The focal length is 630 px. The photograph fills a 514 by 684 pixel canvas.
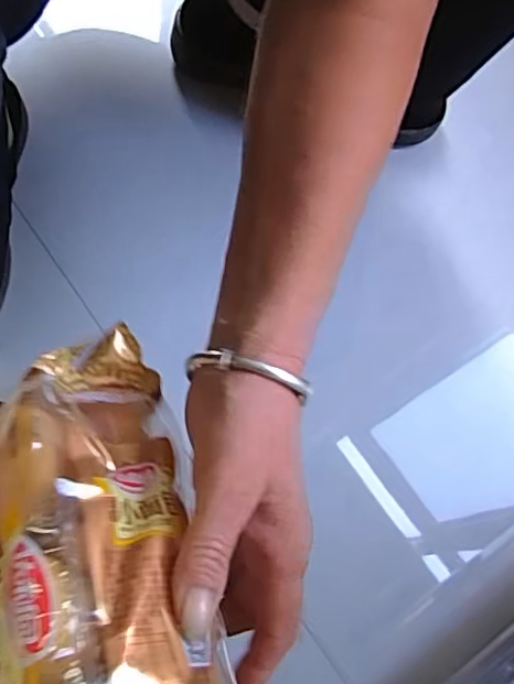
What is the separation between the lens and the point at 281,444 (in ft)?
0.908

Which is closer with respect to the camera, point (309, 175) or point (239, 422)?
point (239, 422)

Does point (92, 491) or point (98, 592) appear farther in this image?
point (92, 491)

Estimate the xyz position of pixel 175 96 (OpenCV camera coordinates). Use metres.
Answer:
(-0.082, -0.233, 0.636)

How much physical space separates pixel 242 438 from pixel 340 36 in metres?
0.200

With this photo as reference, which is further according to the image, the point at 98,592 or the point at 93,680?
the point at 98,592

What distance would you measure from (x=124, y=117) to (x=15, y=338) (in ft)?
0.804

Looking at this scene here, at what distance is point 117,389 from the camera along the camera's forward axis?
0.320m

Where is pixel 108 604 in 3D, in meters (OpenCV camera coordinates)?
(-0.057, 0.102, 0.230)

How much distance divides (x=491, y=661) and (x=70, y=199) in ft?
1.627

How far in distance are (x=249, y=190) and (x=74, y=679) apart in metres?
0.245

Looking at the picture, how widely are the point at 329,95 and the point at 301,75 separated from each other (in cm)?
1.9

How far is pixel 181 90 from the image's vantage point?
2.084 ft

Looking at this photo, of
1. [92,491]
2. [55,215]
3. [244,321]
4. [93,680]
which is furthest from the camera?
[55,215]

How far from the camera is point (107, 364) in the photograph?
0.335 m

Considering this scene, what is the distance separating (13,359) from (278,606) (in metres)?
0.330

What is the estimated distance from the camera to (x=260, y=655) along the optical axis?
292 mm

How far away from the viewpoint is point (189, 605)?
243 millimetres

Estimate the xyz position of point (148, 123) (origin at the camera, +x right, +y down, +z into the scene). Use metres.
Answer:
(-0.108, -0.207, 0.626)

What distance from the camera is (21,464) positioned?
0.863 ft

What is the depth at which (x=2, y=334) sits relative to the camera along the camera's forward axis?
0.512 m

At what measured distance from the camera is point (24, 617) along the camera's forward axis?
22.4 centimetres

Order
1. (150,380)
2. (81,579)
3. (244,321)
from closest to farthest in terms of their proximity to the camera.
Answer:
(81,579)
(244,321)
(150,380)
